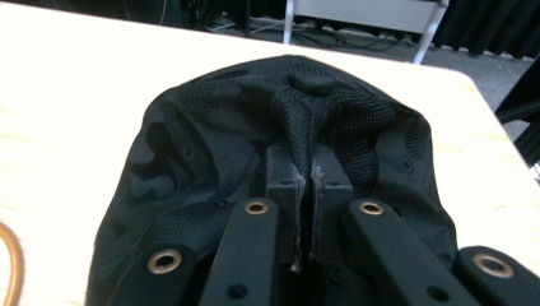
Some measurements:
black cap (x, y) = (220, 135)
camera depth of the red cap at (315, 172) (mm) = not in frame
